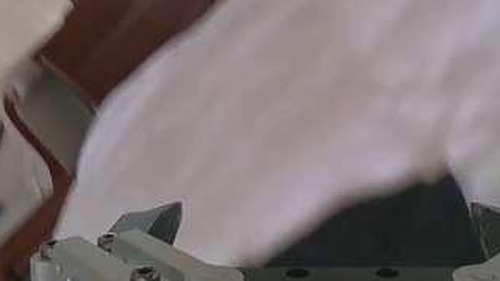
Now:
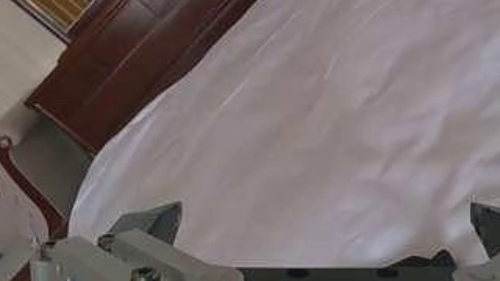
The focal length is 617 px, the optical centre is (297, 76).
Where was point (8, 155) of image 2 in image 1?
[14, 108]
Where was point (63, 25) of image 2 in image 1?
out of view
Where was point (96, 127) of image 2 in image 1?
[100, 83]
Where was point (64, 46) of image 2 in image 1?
[69, 2]
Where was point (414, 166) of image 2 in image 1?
[418, 104]
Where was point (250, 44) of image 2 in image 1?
out of view
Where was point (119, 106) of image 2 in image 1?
[123, 63]
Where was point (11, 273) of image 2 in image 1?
[16, 223]
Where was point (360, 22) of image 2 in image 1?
out of view
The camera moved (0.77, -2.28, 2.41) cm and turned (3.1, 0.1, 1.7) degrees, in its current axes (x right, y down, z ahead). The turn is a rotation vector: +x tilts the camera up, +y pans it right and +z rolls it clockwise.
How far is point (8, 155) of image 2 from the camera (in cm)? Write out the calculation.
In image 1: (14, 108)
Lens distortion: small
With the camera's turn undone = (14, 108) rotated by (-3.1, -0.1, -1.7) degrees = (13, 150)
Shift in x = 13 - 8 = 5 px, too small to triangulate
Depth ≈ 275.5 cm
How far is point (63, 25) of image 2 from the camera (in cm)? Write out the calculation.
In image 1: out of view, so can't triangulate
Depth ≈ 329.5 cm
